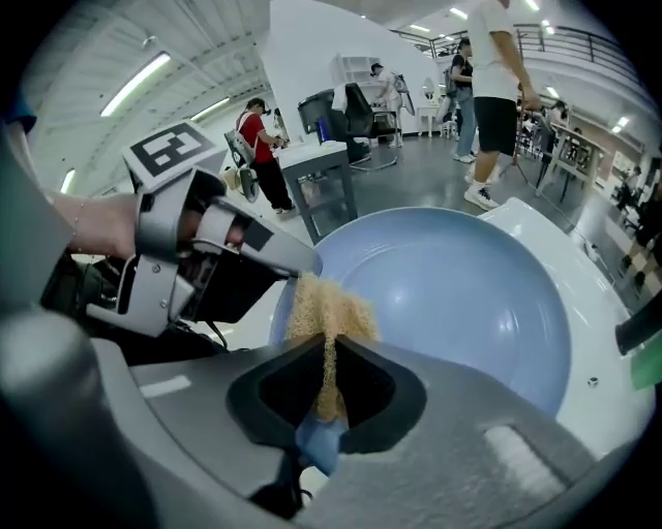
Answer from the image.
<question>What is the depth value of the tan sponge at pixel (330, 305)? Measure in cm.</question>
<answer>roughly 11 cm</answer>
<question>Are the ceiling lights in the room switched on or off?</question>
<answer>The ceiling lights are switched on.</answer>
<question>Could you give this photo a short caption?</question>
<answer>A gripper holds a tan, rough-textured item over a blue dish while people move about a bright workspace.</answer>
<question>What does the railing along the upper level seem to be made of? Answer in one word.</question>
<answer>Metal</answer>
